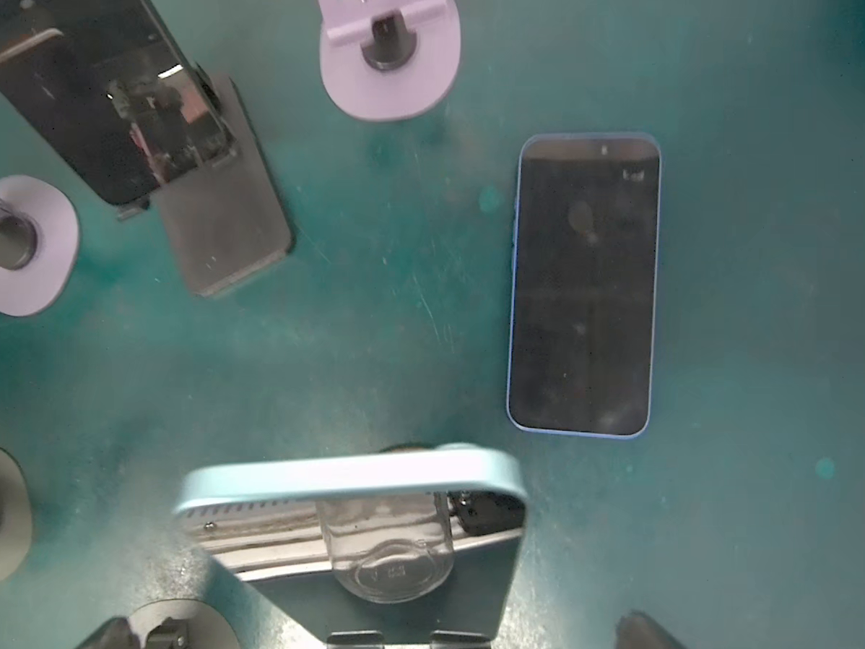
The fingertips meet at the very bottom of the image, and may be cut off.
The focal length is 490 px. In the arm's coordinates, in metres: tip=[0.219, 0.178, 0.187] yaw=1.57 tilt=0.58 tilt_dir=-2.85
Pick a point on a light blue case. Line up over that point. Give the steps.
Light blue case: at (351, 477)
Where the gripper would land: (428, 494)
Error right in the picture ≈ -0.001 m
Error up in the picture ≈ 0.032 m
Picture right, in the arm's axes = (cos(yaw), sin(yaw)) = (cos(1.57), sin(1.57)) = (0.001, 1.000)
Picture up, in the arm's axes = (-sin(yaw), cos(yaw)) = (-1.000, 0.001)
Move = error right * picture right + error up * picture up = -0.001 * (0.001, 1.000) + 0.032 * (-1.000, 0.001) = (-0.032, -0.001) m
Goal = tip + move = (0.219, 0.178) + (-0.032, -0.001) = (0.187, 0.177) m
Length of the move = sqrt((-0.032)^2 + (-0.001)^2) = 0.032 m
Lined up before the move (within 0.02 m)? 0.032 >= 0.02, so no
